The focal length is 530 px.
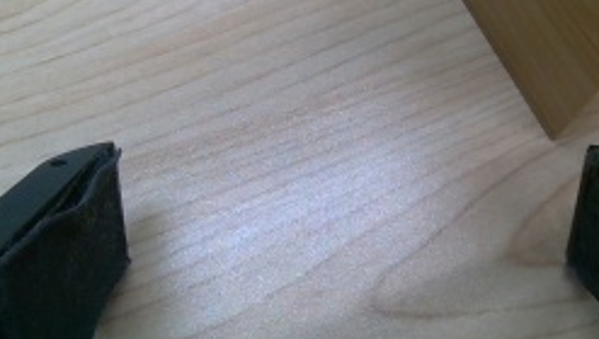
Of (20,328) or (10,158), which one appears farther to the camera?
(10,158)

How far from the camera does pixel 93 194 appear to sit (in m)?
0.08

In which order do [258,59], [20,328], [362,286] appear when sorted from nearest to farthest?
1. [20,328]
2. [362,286]
3. [258,59]

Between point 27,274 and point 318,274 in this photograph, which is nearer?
point 27,274

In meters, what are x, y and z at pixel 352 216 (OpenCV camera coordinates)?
(0.010, 0.009, 0.104)

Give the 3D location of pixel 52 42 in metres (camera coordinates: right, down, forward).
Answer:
(-0.058, -0.030, 0.121)

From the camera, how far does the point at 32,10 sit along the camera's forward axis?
125 mm

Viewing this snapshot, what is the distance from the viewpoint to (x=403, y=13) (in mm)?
126

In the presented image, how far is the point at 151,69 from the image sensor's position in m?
0.12

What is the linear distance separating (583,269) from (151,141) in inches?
3.42

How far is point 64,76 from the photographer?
118 mm

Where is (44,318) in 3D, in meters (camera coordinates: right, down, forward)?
(-0.033, 0.020, 0.068)

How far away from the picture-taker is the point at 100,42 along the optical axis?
0.12 meters

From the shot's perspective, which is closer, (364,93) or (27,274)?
(27,274)

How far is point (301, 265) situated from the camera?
100 millimetres

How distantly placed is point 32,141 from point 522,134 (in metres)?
0.10

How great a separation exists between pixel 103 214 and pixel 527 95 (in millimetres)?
90

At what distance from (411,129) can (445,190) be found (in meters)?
0.01

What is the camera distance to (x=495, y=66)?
0.391 ft

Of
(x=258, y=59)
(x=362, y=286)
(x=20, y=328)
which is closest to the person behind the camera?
(x=20, y=328)

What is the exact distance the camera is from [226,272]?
0.326ft

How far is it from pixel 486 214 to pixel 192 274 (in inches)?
2.28

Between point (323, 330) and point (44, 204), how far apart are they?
5.2 cm
